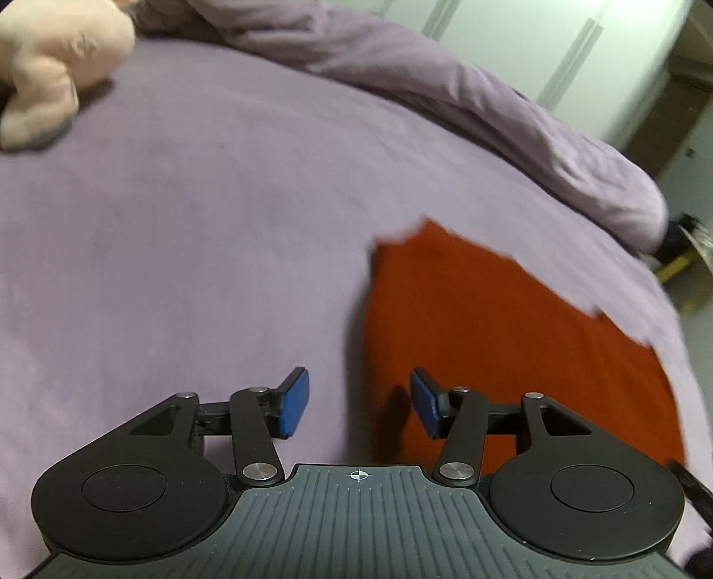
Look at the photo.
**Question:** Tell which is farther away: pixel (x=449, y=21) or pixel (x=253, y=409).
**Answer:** Pixel (x=449, y=21)

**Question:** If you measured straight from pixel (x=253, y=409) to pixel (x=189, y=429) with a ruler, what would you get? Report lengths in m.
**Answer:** 0.020 metres

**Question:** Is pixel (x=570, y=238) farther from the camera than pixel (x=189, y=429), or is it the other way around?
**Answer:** Pixel (x=570, y=238)

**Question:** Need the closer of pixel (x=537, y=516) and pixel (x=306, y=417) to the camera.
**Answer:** Pixel (x=537, y=516)

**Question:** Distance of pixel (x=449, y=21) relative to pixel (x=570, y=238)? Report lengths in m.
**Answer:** 1.649 metres

